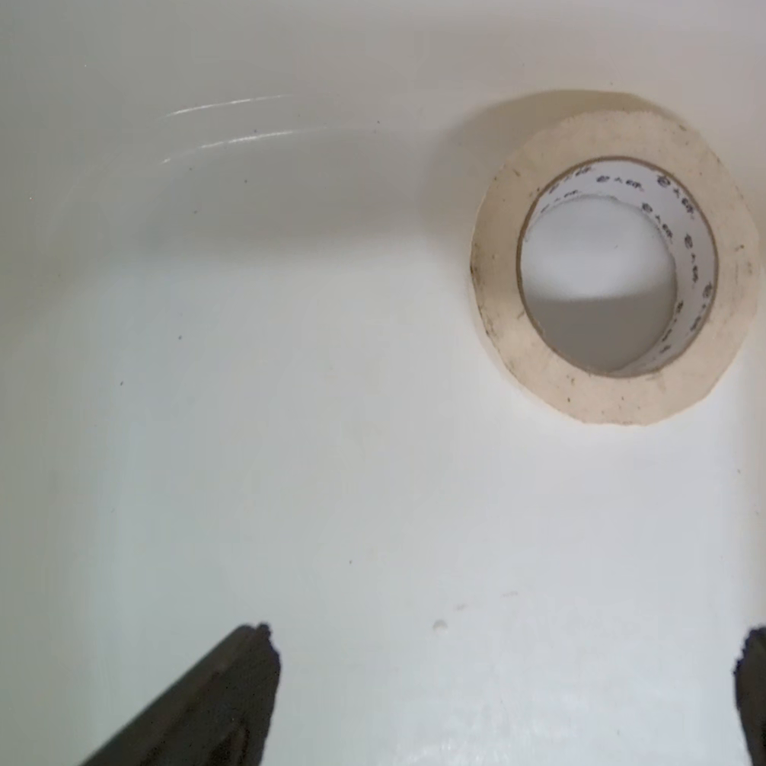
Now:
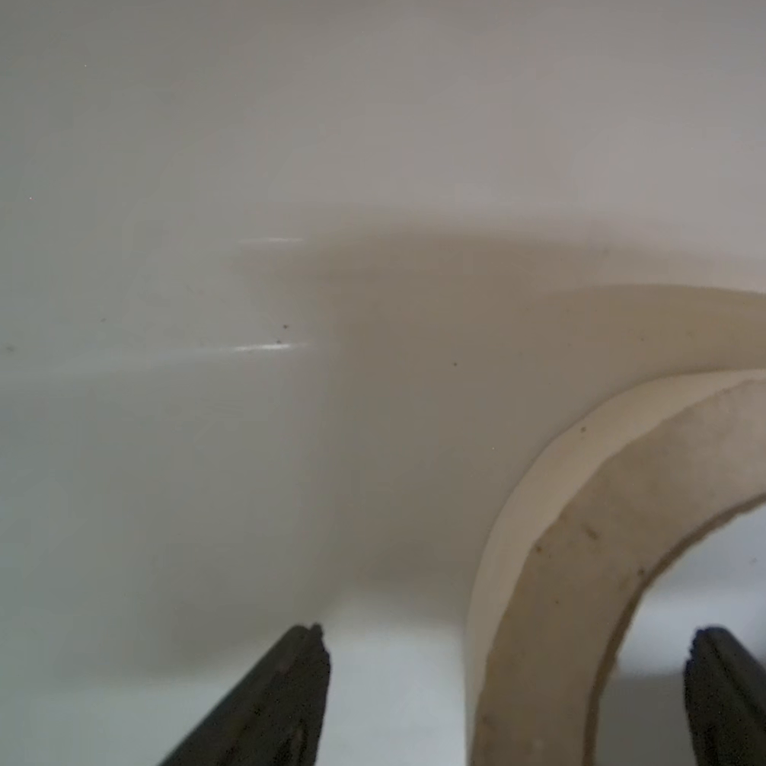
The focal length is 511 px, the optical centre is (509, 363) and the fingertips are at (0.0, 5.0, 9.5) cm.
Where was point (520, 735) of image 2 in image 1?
[489, 251]
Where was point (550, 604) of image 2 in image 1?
[501, 200]
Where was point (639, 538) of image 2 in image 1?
[536, 176]
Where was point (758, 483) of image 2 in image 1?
[587, 154]
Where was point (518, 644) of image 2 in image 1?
[488, 216]
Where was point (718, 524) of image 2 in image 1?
[571, 172]
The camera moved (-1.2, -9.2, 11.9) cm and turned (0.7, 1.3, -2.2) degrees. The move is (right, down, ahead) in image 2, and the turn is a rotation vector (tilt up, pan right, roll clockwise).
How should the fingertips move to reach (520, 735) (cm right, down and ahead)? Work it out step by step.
Same point in image 1: (489, 251)
Lens distortion: small, but non-square pixels can throw off triangulation
Depth: about 7.8 cm
Right of the camera: about 0.2 cm
Down from the camera: about 5.3 cm
Offset = (right, down, depth) - fingertips = (0.2, 5.3, 7.8) - (0.0, 5.0, 9.5) = (0.2, 0.3, -1.7) cm
Between the fingers? yes
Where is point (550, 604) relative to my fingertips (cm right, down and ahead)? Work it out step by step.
Same point in image 1: (501, 200)
Lens distortion: small, but non-square pixels can throw off triangulation
Depth: about 8.0 cm
Right of the camera: about 0.6 cm
Down from the camera: about 3.5 cm
Offset = (right, down, depth) - fingertips = (0.6, 3.5, 8.0) - (0.0, 5.0, 9.5) = (0.6, -1.5, -1.5) cm
Between the fingers? no
